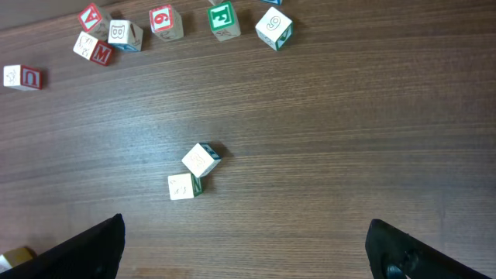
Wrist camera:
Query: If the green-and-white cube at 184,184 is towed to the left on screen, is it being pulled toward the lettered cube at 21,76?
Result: yes
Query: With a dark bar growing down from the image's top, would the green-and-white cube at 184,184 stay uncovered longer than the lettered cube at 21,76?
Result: yes
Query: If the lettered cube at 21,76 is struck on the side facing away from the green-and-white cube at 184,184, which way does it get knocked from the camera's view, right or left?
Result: right
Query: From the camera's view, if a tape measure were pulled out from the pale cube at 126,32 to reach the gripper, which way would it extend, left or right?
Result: right
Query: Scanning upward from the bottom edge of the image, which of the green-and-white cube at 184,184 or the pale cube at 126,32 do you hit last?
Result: the pale cube
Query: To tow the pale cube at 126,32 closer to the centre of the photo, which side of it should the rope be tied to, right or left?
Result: right
